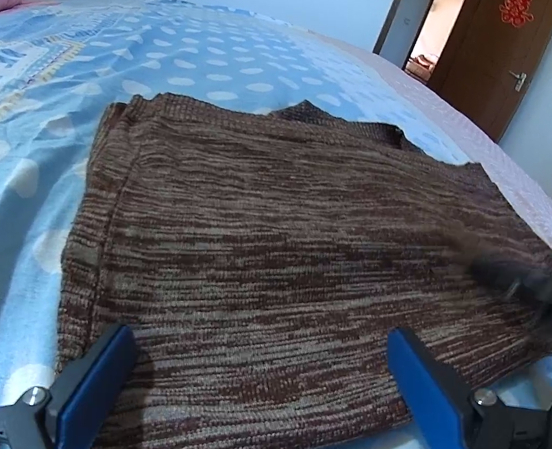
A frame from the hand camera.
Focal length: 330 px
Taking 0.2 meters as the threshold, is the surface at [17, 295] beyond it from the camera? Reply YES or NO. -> NO
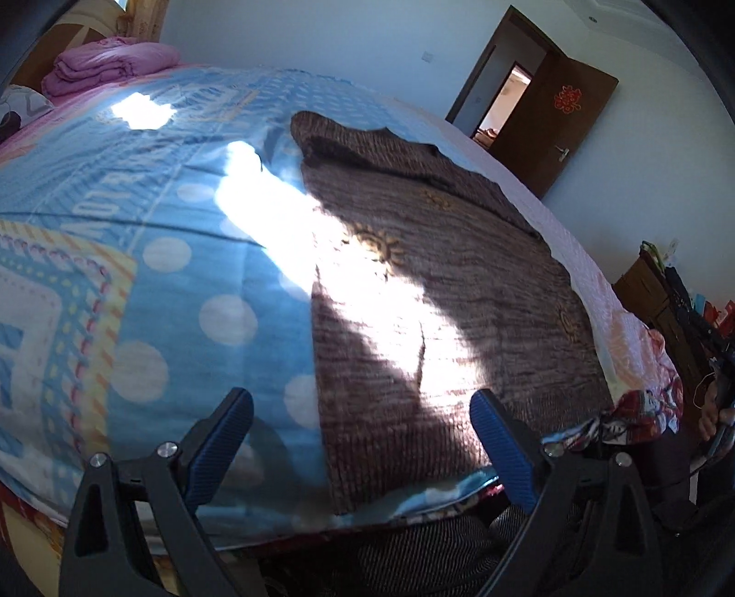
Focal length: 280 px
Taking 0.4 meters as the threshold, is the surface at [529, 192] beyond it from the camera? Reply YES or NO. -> YES
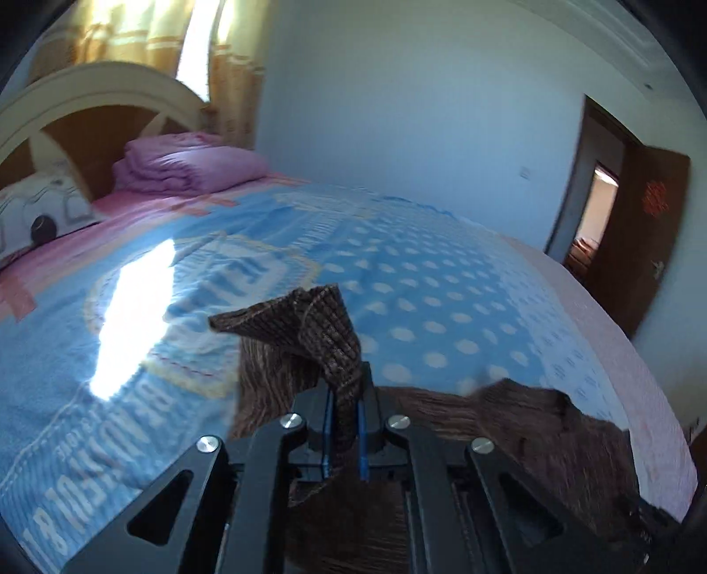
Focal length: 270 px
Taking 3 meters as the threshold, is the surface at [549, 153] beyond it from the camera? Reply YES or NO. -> NO
